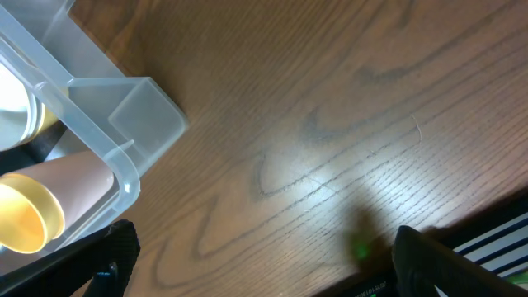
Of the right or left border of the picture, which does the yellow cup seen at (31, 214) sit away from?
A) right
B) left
A
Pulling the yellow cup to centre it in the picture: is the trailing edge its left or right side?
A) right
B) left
B
